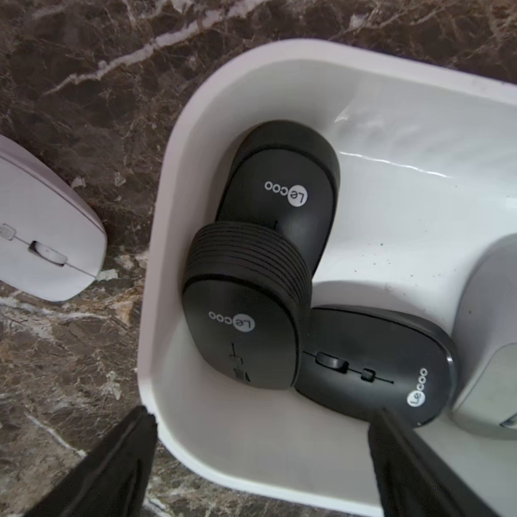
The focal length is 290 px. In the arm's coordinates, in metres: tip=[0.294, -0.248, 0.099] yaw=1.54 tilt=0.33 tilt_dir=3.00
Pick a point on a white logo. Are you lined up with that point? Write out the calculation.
White logo: at (241, 320)
Spot straight below the gripper: (259, 363)
Gap right in the image ≈ -0.008 m
Gap up in the image ≈ 0.023 m
Image right, in the arm's axes = (cos(yaw), sin(yaw)) = (cos(1.54), sin(1.54)) = (0.031, 1.000)
Image up, in the arm's axes = (-sin(yaw), cos(yaw)) = (-1.000, 0.031)
Move = gap right · image right + gap up · image up = -0.008 · (0.031, 1.000) + 0.023 · (-1.000, 0.031) = (-0.023, -0.007) m
Target = tip + move = (0.294, -0.248) + (-0.023, -0.007) = (0.271, -0.255) m
Length of the move = √((-0.023)² + (-0.007)²) = 0.024 m
Lined up (within 0.02 m)? 0.024 ≥ 0.02, so no
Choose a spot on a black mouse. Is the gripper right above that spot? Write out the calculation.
Black mouse: at (379, 356)
Spot straight below the gripper: (259, 363)
Gap right in the image ≈ 0.064 m
Gap up in the image ≈ -0.007 m (measured in the arm's xy plane; from this camera angle, the point appears above the landing spot)
Image right, in the arm's axes = (cos(yaw), sin(yaw)) = (cos(1.54), sin(1.54)) = (0.031, 1.000)
Image up, in the arm's axes = (-sin(yaw), cos(yaw)) = (-1.000, 0.031)
Move = gap right · image right + gap up · image up = 0.064 · (0.031, 1.000) + (-0.007) · (-1.000, 0.031) = (0.009, 0.064) m
Target = tip + move = (0.294, -0.248) + (0.009, 0.064) = (0.303, -0.184) m
Length of the move = √(0.009² + 0.064²) = 0.065 m
Lined up (within 0.02 m)? 0.065 ≥ 0.02, so no
